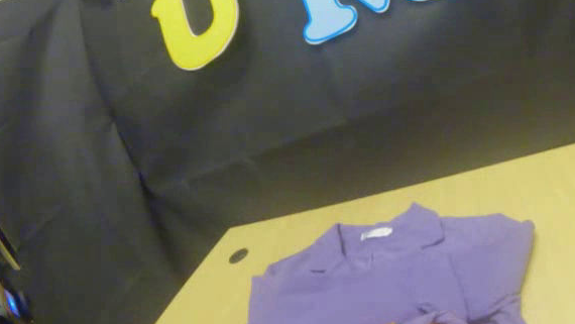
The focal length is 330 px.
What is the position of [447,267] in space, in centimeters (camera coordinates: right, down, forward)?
(18.5, 14.7, 33.5)

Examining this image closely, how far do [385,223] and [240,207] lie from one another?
1.494 feet

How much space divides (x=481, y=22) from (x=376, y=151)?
338mm

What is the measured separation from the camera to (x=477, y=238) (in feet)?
1.169

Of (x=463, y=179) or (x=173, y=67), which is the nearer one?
(x=463, y=179)

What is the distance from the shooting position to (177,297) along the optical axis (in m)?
0.657

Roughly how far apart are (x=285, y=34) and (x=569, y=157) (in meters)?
0.597

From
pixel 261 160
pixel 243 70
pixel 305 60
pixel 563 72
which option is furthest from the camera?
pixel 261 160

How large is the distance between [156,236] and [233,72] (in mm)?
687

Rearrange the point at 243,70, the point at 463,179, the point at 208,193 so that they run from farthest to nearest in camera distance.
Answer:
the point at 208,193 > the point at 243,70 > the point at 463,179

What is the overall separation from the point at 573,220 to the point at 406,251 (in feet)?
0.794

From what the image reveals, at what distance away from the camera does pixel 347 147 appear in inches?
25.21

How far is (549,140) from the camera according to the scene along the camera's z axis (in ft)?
1.454

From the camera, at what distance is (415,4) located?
0.443 m

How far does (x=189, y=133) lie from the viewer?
0.831m

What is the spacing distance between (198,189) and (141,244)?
358 mm

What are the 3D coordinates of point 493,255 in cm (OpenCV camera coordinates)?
(23.2, 12.6, 30.4)

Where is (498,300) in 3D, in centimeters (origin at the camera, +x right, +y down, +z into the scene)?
(19.8, 15.9, 24.3)

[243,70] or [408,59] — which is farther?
[243,70]

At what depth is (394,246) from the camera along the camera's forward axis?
0.438 meters

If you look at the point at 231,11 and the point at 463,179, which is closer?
the point at 463,179

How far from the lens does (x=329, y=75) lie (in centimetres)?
58.8

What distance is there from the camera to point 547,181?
0.392m
